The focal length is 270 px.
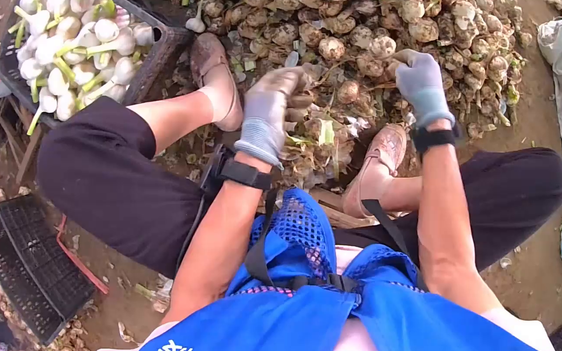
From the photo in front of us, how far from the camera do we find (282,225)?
0.298 meters

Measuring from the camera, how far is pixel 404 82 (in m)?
0.323

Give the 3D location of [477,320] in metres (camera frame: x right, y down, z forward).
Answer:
(0.157, 0.124, 0.156)

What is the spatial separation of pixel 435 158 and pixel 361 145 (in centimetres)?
30.7

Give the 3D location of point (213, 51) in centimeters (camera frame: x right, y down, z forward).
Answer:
(-15.4, -26.8, 53.7)

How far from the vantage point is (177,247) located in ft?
1.056

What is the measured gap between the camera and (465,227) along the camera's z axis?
0.904ft

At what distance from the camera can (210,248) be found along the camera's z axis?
30.3 centimetres

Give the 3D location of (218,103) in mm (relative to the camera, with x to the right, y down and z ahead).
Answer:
(-129, -144, 523)

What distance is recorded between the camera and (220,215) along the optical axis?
1.027 feet

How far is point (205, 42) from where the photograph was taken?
547mm

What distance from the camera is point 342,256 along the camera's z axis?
306mm

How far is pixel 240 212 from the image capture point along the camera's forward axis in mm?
320

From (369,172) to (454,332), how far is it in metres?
0.407

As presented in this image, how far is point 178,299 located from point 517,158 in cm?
50.0
